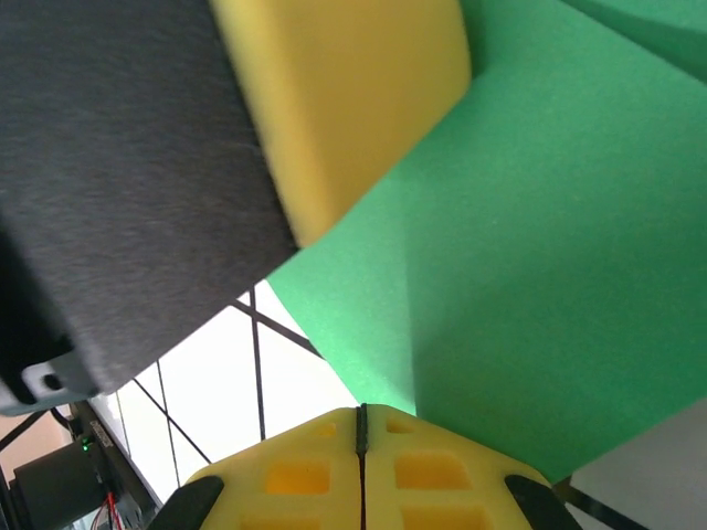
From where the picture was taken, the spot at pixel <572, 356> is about 7.1cm away.
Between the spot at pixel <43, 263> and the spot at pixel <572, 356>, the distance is 7.5cm.
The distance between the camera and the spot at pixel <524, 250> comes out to 7.3cm.
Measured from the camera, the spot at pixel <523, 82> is 6.6cm away.
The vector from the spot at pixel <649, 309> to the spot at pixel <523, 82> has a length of 3.8cm.
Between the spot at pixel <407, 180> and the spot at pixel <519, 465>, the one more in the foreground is the spot at pixel <519, 465>.
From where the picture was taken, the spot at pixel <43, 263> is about 4.7cm away.
